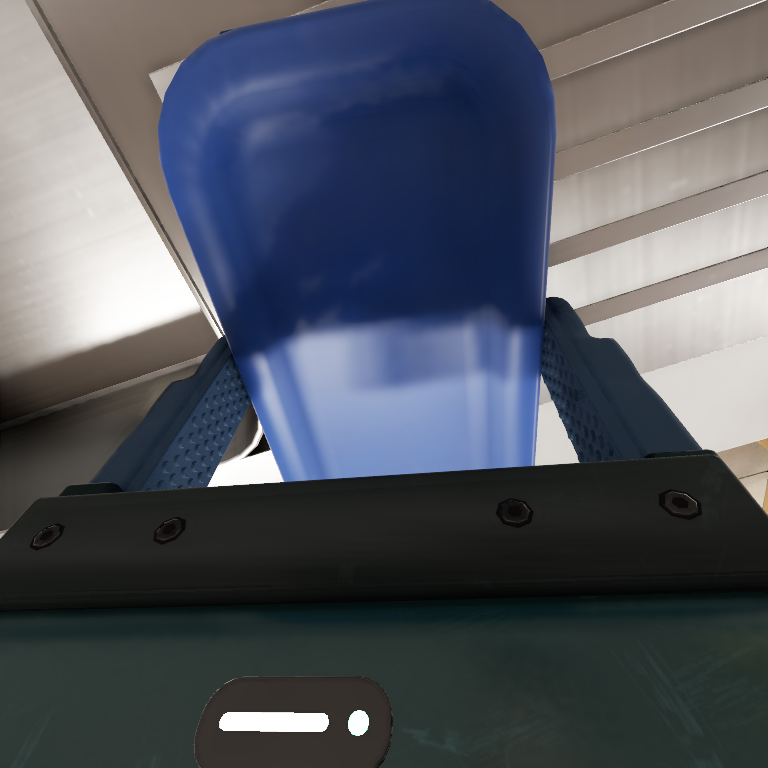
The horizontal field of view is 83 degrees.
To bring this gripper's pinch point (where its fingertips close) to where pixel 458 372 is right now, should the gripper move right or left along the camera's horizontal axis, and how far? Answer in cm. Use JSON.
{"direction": "right", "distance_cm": 2.3}

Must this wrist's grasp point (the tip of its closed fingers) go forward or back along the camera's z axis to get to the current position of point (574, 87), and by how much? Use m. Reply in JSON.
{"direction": "forward", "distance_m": 0.034}

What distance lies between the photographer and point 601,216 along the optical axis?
0.700 ft

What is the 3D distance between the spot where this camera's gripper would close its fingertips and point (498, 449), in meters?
0.056

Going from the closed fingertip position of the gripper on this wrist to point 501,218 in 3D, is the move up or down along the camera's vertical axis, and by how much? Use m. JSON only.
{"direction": "up", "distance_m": 0.027}

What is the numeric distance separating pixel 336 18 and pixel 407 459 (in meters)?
0.130

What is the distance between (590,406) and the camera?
0.312 ft

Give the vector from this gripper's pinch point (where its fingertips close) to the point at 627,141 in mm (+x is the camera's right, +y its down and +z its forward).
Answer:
(109, -95, 44)

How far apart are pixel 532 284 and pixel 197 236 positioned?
3.63 inches

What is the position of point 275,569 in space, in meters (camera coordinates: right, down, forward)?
(-0.014, 0.024, 0.057)

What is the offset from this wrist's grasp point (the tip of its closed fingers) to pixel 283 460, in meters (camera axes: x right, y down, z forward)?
(-0.039, 0.044, 0.011)

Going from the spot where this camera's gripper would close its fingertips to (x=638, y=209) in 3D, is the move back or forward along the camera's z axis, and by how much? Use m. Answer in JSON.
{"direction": "forward", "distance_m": 0.061}

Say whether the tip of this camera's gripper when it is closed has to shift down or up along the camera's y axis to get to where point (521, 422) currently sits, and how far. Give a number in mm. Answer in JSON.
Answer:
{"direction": "down", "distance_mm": 28}

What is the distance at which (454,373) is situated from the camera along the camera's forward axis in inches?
5.57

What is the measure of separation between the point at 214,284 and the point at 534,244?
89 mm

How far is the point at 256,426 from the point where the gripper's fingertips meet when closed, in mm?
148

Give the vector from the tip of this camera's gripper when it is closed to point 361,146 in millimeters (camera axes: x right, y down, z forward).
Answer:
(-7, -43, -46)

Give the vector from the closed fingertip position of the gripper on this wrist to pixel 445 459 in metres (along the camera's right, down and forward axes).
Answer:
(0.022, 0.044, 0.012)

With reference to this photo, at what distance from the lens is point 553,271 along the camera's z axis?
225 mm

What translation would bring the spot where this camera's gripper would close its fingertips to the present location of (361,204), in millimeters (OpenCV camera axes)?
(-7, -32, -39)
